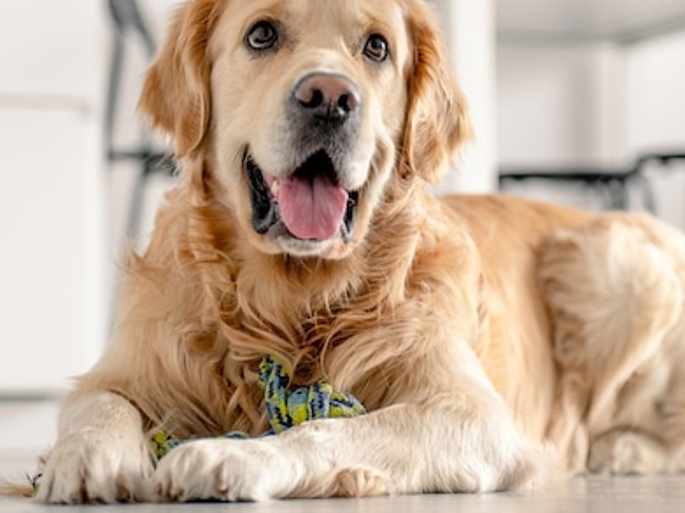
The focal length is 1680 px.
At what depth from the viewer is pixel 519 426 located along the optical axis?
2.56 m

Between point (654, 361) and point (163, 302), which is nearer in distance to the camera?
point (163, 302)

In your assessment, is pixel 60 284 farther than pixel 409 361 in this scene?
Yes

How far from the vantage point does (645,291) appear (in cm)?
270

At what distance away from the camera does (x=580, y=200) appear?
17.1ft

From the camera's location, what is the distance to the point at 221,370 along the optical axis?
7.11 ft

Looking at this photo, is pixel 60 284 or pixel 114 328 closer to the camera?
pixel 114 328

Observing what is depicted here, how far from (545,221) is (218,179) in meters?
0.80

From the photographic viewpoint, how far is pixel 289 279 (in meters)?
2.16

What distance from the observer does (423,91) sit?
7.43 feet

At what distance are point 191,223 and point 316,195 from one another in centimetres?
21

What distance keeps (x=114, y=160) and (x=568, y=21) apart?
4.57ft

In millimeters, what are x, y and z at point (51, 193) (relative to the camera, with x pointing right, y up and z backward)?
(-595, 129, -3428)

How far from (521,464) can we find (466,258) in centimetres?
33

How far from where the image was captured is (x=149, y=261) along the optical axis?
2245 mm

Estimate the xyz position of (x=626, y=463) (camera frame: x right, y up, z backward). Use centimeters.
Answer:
(45, -33, -269)

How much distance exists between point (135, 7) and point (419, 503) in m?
2.48

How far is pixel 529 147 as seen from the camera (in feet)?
16.7

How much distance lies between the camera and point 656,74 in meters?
5.28

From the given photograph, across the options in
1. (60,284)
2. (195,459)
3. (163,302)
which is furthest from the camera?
(60,284)

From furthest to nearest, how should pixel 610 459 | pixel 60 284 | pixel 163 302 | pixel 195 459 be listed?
pixel 60 284 → pixel 610 459 → pixel 163 302 → pixel 195 459

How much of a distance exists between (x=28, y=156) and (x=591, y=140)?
7.33 feet

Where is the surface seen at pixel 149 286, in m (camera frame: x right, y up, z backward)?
(-0.25, -0.04, -2.21)
